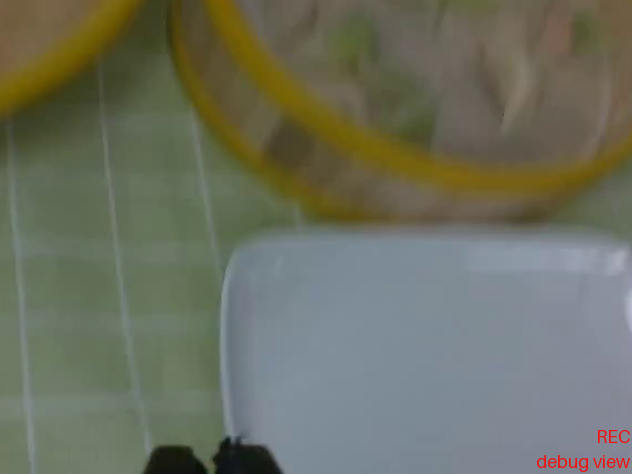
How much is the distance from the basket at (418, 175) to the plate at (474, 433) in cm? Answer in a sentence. It comes to 12.1 cm.
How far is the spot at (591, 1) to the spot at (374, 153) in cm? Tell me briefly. Estimated: 20.5 cm.
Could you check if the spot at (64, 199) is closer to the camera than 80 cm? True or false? True.
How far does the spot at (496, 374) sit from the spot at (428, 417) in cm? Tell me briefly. ~4.6 cm
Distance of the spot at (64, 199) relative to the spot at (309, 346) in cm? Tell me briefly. Around 13.2 cm.
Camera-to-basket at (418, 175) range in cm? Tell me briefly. Roughly 46.4 cm from the viewpoint.
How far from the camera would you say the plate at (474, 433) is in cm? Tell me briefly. 46.7 cm, roughly.
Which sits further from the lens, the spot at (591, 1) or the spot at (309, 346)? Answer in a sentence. That's the spot at (591, 1).
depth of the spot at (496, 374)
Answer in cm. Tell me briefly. 48.7 cm from the camera.
